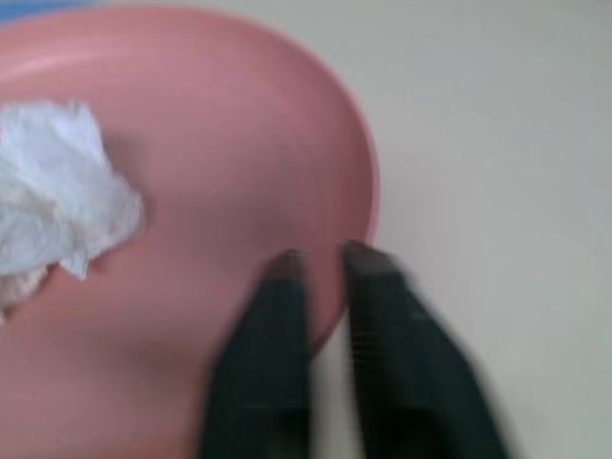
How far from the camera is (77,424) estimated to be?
11.4 centimetres

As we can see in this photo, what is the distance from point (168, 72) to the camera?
0.637 ft

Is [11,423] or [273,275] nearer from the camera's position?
[273,275]

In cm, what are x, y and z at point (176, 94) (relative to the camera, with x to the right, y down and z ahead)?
(-5.2, -5.4, 18.8)

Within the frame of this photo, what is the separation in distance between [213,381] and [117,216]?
0.316 feet

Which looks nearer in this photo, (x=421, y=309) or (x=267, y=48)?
(x=421, y=309)

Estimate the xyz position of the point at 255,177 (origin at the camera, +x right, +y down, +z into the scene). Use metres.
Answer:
(-0.018, -0.018, 0.169)

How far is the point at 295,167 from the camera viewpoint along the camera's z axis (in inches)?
6.67

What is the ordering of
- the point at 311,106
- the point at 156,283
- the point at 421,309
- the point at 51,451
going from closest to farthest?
the point at 421,309 → the point at 51,451 → the point at 156,283 → the point at 311,106

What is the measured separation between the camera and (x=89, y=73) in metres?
0.194

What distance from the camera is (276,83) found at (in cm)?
19.1

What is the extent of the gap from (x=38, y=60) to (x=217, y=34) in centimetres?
7.9

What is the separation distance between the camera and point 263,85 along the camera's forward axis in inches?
7.53

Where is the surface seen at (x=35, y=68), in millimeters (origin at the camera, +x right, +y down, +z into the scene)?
(-116, -69, 198)

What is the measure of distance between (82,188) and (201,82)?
0.235ft

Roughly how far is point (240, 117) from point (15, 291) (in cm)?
10.0

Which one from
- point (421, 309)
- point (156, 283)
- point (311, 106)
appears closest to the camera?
point (421, 309)

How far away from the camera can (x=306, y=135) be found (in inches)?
6.96

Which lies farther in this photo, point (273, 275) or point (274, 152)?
point (274, 152)

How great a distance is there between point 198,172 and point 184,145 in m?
0.015

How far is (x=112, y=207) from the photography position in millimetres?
147

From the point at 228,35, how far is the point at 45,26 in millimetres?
79

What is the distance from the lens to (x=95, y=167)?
14.9 centimetres
